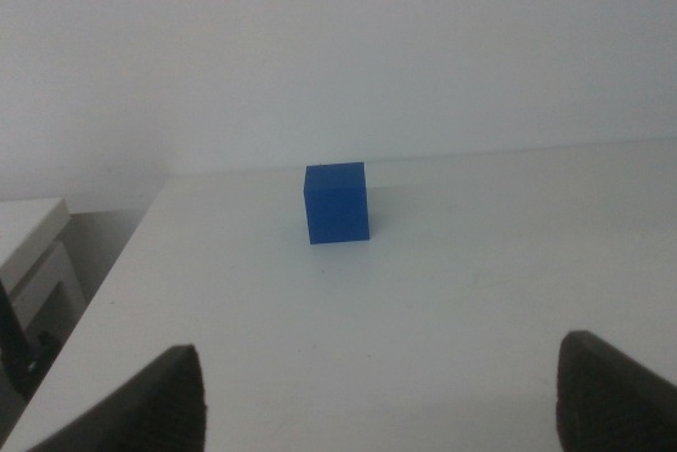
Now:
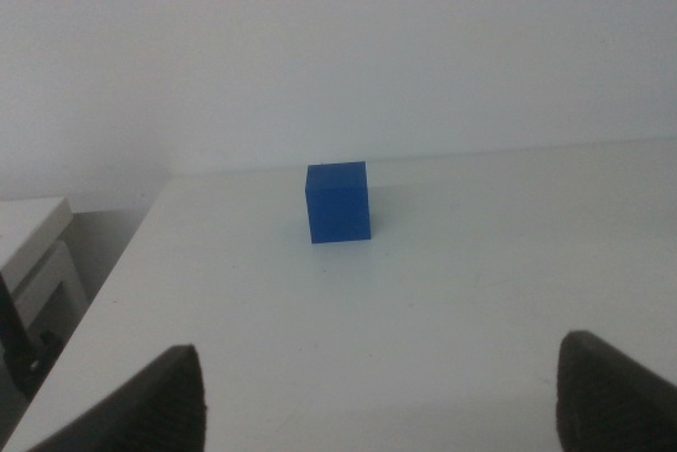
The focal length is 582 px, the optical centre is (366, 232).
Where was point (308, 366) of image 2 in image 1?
[307, 366]
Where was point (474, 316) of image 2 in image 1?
[473, 316]
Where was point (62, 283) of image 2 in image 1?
[60, 284]
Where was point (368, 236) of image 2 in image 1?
[367, 237]
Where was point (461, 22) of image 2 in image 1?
[460, 23]
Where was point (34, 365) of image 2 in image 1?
[31, 366]
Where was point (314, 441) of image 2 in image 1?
[313, 441]
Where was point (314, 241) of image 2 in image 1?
[313, 242]
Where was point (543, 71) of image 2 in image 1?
[542, 72]
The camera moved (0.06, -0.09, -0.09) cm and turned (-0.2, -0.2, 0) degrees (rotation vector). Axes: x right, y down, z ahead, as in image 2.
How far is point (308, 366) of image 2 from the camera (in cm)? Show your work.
Match in image 1: (307, 366)
Lens distortion: small
Without the rotation = (307, 366) rotated by (0.2, 0.2, 0) degrees = (309, 364)
Shift in y = 364 − 366 = -2 px, too small to triangulate
Estimated depth ≈ 36.3 cm
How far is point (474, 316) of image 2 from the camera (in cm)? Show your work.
Match in image 1: (473, 316)
Lens distortion: small
Without the rotation = (473, 316) rotated by (0.2, 0.2, 0) degrees = (475, 314)
Shift in y = 314 − 316 = -2 px, too small to triangulate
Estimated depth ≈ 39.5 cm
